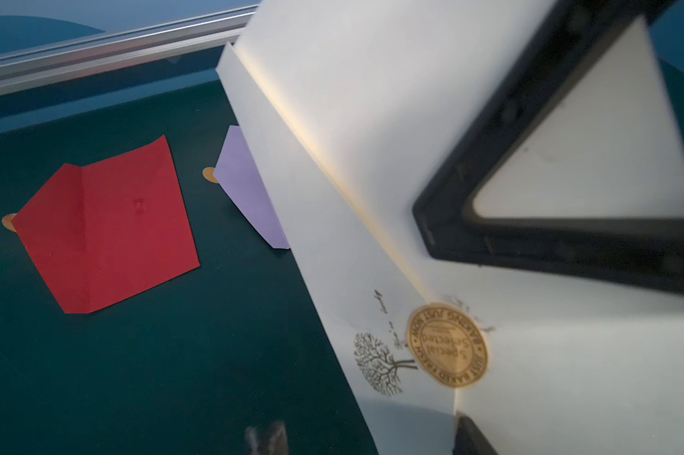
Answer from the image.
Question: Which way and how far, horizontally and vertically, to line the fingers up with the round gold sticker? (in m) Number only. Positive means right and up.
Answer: [0.021, 0.026]

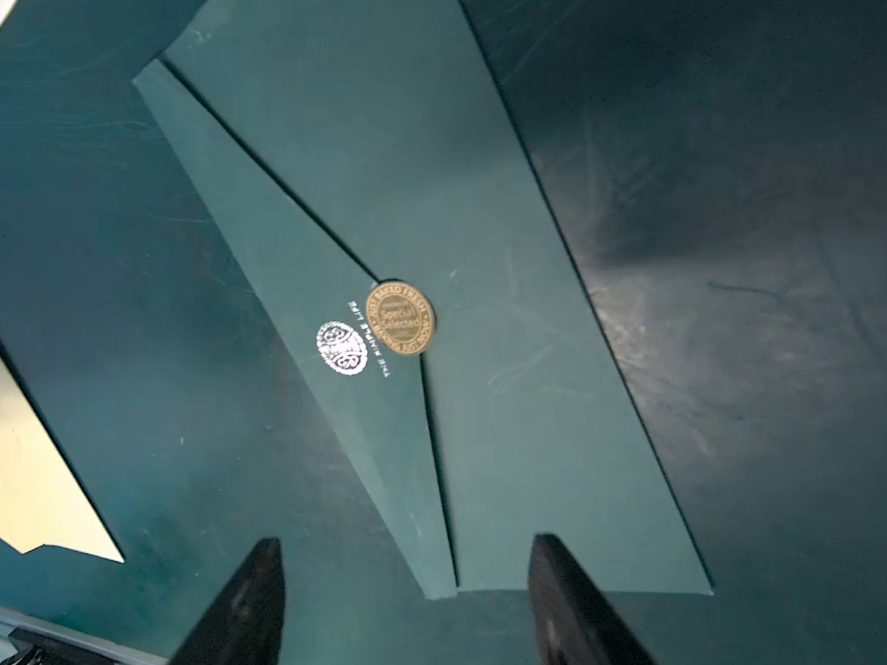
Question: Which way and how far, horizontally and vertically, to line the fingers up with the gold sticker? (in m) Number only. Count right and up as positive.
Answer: [0.000, 0.010]

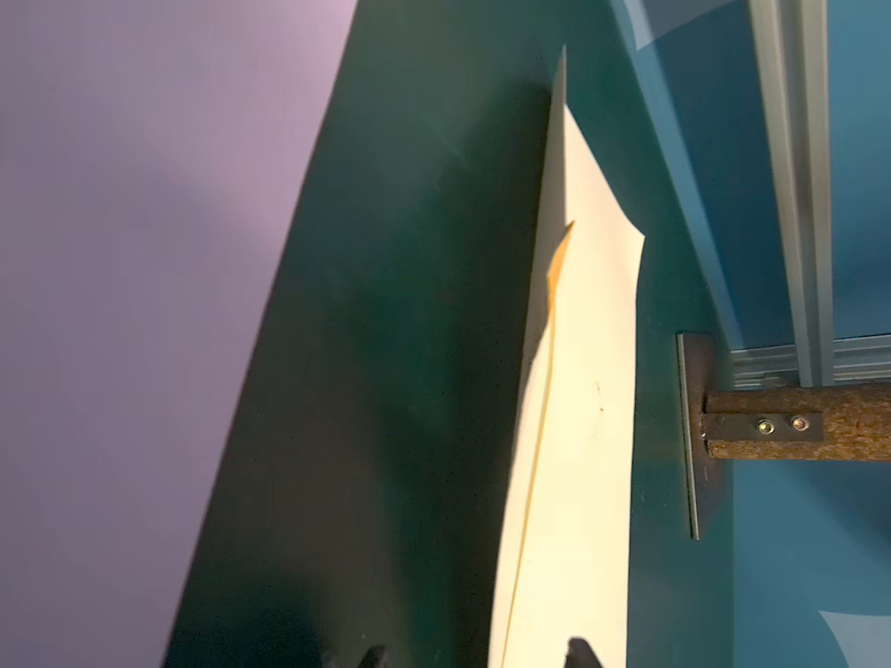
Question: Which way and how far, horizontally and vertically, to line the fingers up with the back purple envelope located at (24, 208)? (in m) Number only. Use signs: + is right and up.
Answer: [-0.058, 0.079]

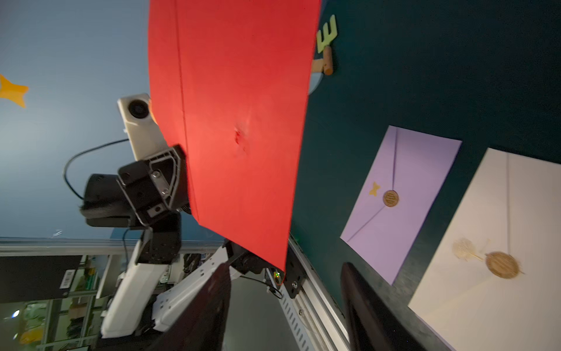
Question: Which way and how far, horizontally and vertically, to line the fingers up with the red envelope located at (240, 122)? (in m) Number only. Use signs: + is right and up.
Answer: [-0.028, 0.053]

